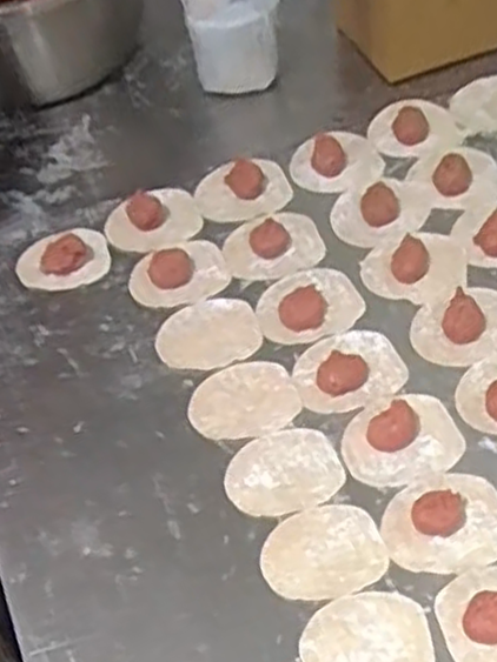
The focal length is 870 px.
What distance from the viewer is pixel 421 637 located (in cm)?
50.3

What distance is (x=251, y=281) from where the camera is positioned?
741mm

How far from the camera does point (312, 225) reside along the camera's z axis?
2.549ft

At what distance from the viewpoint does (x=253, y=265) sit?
0.749 m

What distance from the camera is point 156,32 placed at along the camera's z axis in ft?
3.121

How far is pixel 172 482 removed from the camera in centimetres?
62.0

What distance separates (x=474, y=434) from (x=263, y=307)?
0.203 m

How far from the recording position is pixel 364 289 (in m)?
0.715

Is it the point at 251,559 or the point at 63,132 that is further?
the point at 63,132

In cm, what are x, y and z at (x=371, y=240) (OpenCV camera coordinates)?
(10.5, -7.3, 75.2)

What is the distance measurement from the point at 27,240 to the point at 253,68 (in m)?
0.267

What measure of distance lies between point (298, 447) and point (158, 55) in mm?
500

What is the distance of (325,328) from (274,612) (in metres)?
0.243

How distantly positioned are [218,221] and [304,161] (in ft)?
0.323

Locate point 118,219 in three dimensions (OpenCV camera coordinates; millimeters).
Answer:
(-110, -92, 797)

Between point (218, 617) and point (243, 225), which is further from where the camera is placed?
point (243, 225)

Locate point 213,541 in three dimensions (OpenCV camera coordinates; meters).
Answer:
(-0.024, 0.142, 0.578)

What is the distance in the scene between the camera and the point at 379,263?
0.732 m

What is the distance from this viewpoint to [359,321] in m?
0.691

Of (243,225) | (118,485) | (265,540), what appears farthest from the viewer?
(243,225)

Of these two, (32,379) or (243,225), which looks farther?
(243,225)

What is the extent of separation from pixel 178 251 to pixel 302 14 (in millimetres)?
385

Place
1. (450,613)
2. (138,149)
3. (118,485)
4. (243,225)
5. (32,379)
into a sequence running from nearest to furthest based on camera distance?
(450,613)
(118,485)
(32,379)
(243,225)
(138,149)
